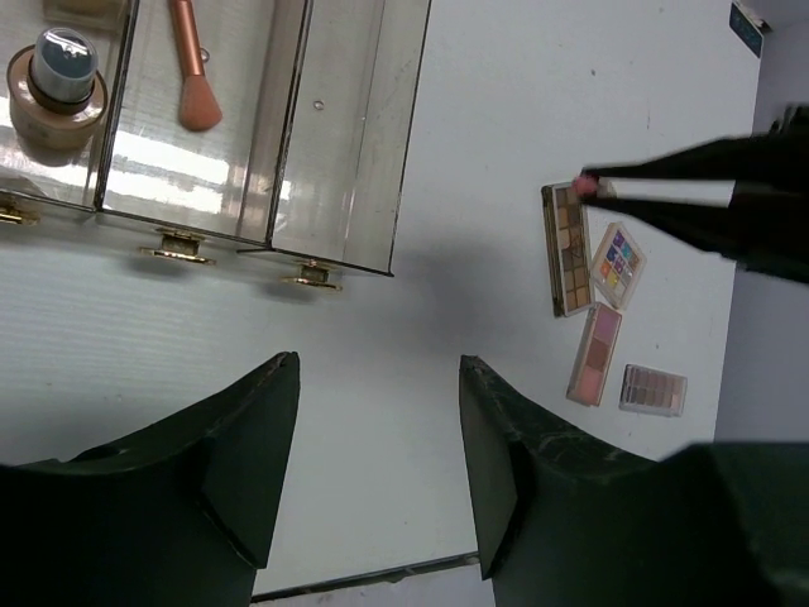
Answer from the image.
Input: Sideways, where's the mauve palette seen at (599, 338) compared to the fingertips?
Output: 223 mm to the right
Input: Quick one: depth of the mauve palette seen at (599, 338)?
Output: 531 mm
